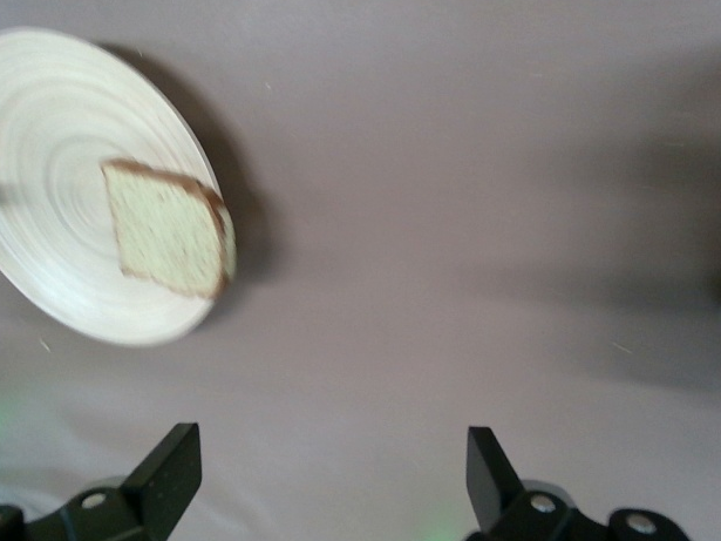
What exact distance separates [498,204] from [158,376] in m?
0.447

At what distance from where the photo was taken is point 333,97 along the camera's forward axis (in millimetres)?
368

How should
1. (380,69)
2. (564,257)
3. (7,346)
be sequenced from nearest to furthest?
1. (380,69)
2. (564,257)
3. (7,346)

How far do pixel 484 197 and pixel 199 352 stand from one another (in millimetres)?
362

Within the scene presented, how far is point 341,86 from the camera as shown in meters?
0.363

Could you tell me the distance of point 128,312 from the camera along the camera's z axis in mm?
492

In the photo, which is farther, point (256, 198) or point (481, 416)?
point (481, 416)

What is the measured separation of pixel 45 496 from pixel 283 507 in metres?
0.444

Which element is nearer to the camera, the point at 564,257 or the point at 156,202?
the point at 564,257

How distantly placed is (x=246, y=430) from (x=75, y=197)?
323mm

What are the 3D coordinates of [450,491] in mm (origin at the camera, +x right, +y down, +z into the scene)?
(103, 253, 515)

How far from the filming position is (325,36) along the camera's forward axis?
0.351 meters

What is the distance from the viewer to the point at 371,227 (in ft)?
1.335

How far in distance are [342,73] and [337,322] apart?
0.231 meters

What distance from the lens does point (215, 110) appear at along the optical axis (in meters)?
0.403

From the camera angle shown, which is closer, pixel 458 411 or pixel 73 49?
pixel 73 49

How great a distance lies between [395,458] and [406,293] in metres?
0.212

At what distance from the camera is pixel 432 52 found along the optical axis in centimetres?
33.6

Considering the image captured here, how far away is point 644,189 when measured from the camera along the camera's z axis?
13.27 inches

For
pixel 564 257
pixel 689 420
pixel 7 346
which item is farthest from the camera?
pixel 7 346

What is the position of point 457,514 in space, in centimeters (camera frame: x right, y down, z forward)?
(11.4, 28.7, 52.8)

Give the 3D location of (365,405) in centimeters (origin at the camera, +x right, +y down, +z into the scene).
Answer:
(0.5, 14.7, 49.3)

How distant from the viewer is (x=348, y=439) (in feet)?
1.710
